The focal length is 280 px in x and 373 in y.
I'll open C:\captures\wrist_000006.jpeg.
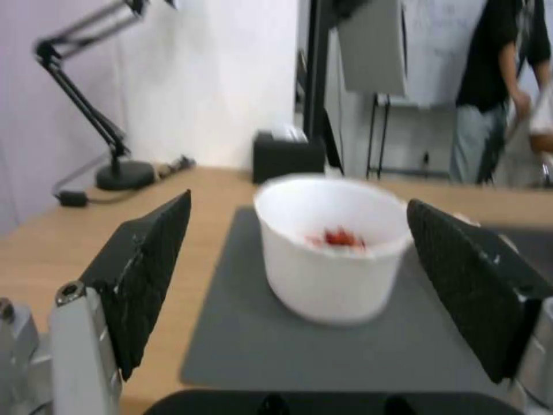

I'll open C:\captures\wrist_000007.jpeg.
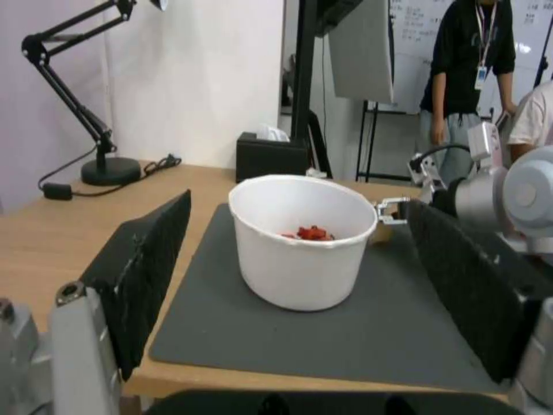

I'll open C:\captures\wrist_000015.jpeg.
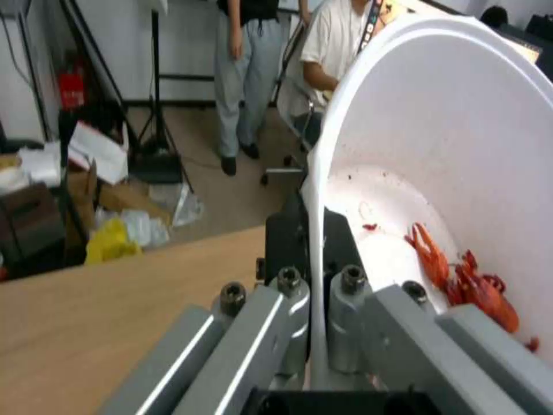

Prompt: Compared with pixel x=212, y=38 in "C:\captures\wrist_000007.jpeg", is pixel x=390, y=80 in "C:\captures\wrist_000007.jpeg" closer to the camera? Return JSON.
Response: {"result": false}

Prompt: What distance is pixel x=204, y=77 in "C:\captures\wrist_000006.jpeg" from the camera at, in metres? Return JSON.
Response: {"result_m": 0.827}

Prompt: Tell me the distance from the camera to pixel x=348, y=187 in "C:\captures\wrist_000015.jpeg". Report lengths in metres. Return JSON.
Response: {"result_m": 0.216}

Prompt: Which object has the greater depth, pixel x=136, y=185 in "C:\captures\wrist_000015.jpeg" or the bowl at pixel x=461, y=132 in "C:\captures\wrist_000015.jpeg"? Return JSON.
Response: {"result": "pixel x=136, y=185 in \"C:\\captures\\wrist_000015.jpeg\""}

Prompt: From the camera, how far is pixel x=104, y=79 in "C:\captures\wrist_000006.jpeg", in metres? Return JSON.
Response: {"result_m": 0.812}

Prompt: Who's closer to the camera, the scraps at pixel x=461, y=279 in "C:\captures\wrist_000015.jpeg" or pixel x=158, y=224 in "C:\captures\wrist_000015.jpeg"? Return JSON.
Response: {"result": "scraps at pixel x=461, y=279 in \"C:\\captures\\wrist_000015.jpeg\""}

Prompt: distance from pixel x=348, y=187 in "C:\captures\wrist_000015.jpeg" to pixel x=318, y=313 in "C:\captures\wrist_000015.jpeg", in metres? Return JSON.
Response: {"result_m": 0.125}

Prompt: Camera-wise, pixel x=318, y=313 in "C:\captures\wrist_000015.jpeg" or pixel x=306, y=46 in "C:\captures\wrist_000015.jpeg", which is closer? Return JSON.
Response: {"result": "pixel x=318, y=313 in \"C:\\captures\\wrist_000015.jpeg\""}

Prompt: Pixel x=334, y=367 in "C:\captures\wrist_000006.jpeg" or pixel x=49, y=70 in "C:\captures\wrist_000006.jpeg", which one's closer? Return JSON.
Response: {"result": "pixel x=334, y=367 in \"C:\\captures\\wrist_000006.jpeg\""}

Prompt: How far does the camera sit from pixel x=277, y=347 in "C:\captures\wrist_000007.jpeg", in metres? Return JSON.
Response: {"result_m": 0.336}

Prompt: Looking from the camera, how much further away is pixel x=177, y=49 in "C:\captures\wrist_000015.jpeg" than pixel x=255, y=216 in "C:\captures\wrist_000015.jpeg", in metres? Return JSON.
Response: {"result_m": 0.346}

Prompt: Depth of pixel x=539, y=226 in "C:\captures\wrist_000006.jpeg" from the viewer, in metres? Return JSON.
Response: {"result_m": 0.639}

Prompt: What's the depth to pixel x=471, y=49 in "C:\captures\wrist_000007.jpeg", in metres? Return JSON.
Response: {"result_m": 1.951}

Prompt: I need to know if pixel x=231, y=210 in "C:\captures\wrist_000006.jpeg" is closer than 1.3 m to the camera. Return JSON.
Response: {"result": true}

